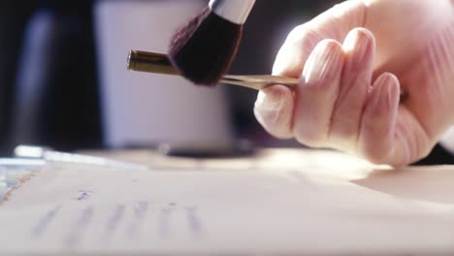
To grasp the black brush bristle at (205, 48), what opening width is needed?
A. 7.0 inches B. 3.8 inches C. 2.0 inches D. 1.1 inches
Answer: D.
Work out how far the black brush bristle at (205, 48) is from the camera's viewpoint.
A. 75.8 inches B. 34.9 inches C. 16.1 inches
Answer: C.
